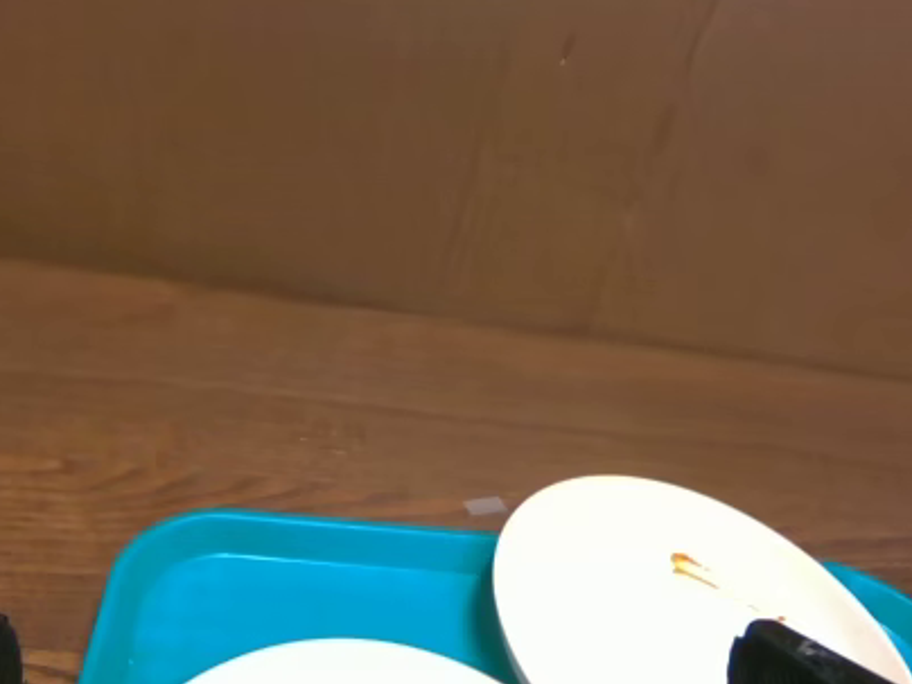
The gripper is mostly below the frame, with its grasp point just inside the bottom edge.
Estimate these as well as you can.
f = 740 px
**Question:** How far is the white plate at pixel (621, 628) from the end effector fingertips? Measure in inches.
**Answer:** 11 inches

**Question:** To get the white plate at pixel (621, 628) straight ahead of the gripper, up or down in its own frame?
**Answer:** down

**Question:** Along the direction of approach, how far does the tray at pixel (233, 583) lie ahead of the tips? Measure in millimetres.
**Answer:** 186 millimetres

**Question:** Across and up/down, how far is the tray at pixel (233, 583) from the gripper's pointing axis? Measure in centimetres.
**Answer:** left by 6 centimetres and down by 15 centimetres

